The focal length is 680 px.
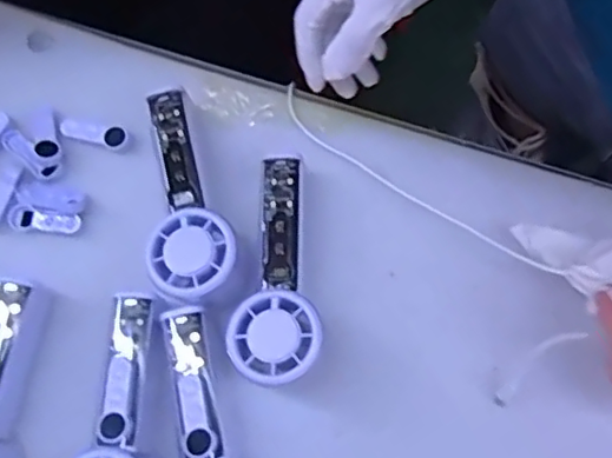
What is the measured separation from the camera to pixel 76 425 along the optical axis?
0.50 meters

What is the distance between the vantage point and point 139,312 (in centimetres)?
46.0

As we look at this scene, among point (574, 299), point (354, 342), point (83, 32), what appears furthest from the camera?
point (83, 32)

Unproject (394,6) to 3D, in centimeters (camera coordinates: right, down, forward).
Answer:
(5.1, -12.8, 38.4)

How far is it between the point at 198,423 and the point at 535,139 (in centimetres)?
41.0

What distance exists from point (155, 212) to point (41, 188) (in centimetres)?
8.0

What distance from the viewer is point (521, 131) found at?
0.66 m

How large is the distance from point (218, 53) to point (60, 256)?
39.3cm

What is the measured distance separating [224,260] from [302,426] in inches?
5.09

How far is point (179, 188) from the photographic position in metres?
0.47

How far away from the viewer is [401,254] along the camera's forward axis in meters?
0.48

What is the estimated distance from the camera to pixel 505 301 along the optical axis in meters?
0.46

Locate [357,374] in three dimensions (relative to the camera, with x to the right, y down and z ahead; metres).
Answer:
(0.036, 0.101, 0.477)

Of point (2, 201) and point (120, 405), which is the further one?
point (2, 201)

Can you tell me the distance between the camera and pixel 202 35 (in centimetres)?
80.5

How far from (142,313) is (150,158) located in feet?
0.41

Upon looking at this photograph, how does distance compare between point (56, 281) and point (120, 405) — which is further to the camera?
point (56, 281)

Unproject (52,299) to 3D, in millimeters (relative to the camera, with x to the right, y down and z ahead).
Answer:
(-177, 49, 502)

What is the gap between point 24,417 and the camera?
48.2cm

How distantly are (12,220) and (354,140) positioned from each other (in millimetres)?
252

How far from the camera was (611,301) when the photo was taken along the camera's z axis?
0.39 metres

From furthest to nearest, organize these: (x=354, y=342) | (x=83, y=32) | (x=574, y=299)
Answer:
(x=83, y=32), (x=354, y=342), (x=574, y=299)
